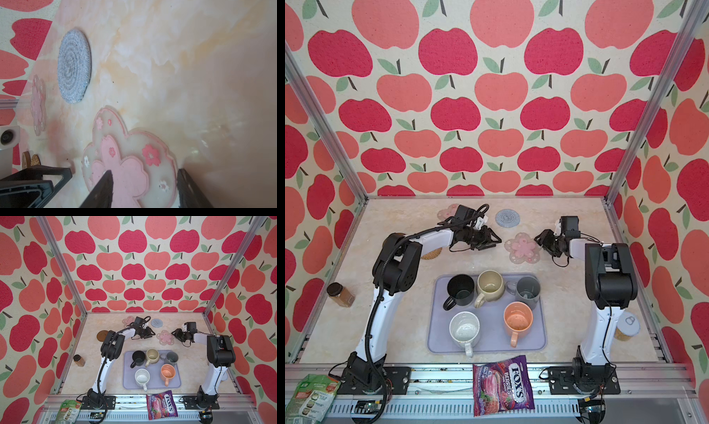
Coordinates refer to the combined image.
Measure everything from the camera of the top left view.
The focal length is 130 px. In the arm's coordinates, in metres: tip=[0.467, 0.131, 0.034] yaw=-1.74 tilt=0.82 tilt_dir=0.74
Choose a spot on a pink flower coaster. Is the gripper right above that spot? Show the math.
Pink flower coaster: at (129, 173)
Going straight down, the gripper lands at: (159, 167)
Gap right in the picture ≈ -0.035 m
Gap up in the picture ≈ -0.016 m
Picture right, in the arm's axes = (cos(yaw), sin(yaw)) = (cos(-1.74), sin(-1.74)) = (-0.168, -0.986)
Picture up, in the arm's axes = (-sin(yaw), cos(yaw)) = (0.986, -0.168)
Move = gap right × picture right + gap up × picture up = -0.035 × (-0.168, -0.986) + (-0.016) × (0.986, -0.168) = (-0.010, 0.037) m
Goal = tip + move = (0.467, 0.131) + (-0.010, 0.037) = (0.457, 0.168) m
Length of the move = √((-0.010)² + 0.037²) = 0.038 m
Lined up (within 0.02 m)? 0.038 ≥ 0.02, so no
